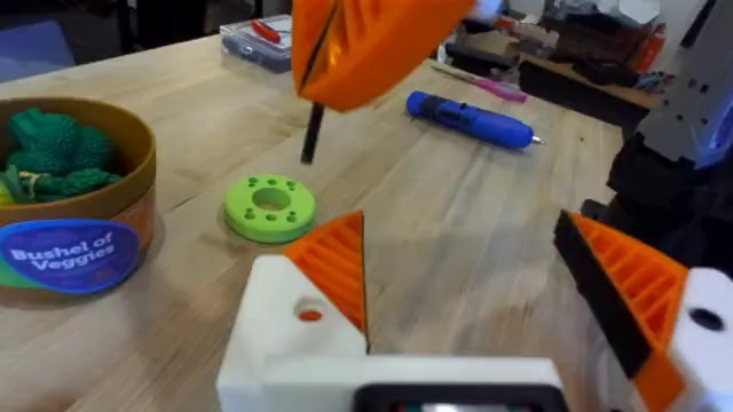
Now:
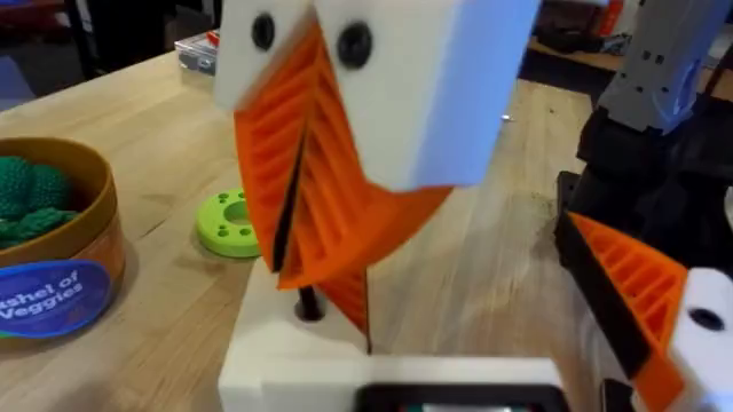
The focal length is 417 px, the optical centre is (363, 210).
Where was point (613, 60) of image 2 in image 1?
[647, 97]
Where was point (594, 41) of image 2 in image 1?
[630, 76]
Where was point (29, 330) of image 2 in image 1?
[58, 284]
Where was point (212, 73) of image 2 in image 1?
[252, 60]
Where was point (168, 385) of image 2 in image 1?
[183, 355]
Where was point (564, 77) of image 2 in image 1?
[594, 107]
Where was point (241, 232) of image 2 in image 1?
[267, 218]
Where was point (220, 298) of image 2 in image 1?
[240, 278]
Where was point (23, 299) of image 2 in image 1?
[59, 252]
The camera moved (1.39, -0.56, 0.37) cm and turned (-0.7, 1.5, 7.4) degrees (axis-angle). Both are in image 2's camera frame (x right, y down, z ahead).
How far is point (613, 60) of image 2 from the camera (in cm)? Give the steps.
Match in image 1: (647, 97)
Lens distortion: small
Corrected for the turn = (647, 97) rotated by (0.7, -1.5, -7.4) degrees = (615, 59)
Shift in x = 615 − 613 = 2 px, too small to triangulate
Estimated depth ≈ 180.3 cm
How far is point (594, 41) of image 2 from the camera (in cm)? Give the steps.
Match in image 1: (630, 76)
Lens distortion: small
Corrected for the turn = (630, 76) rotated by (0.7, -1.5, -7.4) degrees = (597, 40)
Shift in x = 597 − 594 = 3 px, too small to triangulate
Estimated depth ≈ 181.9 cm
